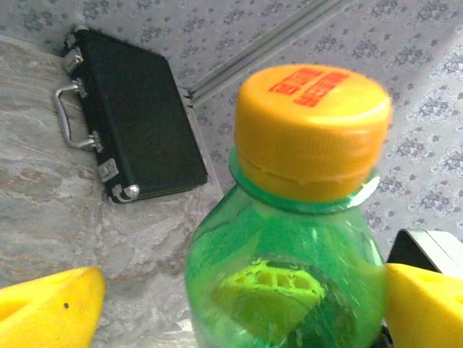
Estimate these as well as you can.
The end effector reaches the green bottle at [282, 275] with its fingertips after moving 0.012 m right, 0.012 m up and 0.009 m back.
